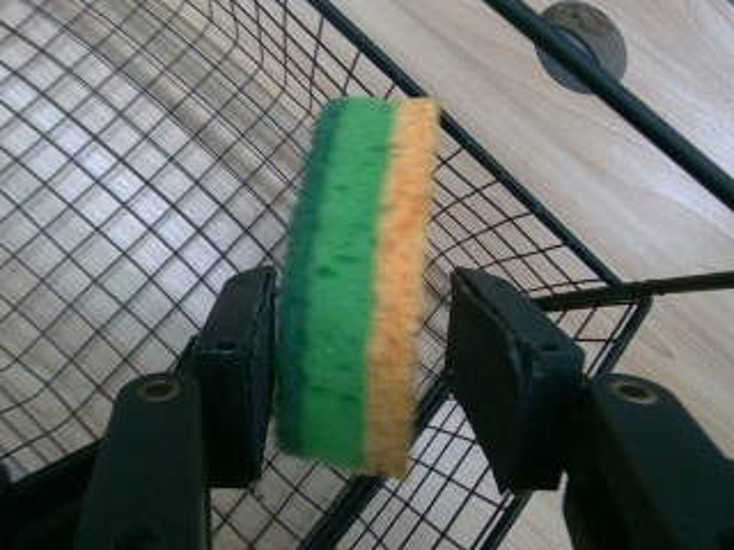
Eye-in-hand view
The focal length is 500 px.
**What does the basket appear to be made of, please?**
Dark metal wire

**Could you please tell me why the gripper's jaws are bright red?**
They aren't red; they're black.

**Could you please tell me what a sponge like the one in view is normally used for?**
It is normally used for scrubbing and cleaning dishes or surfaces.

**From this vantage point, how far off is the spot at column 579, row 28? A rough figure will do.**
Approximately 0.26 metres

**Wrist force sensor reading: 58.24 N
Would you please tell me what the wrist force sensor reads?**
58.24 N

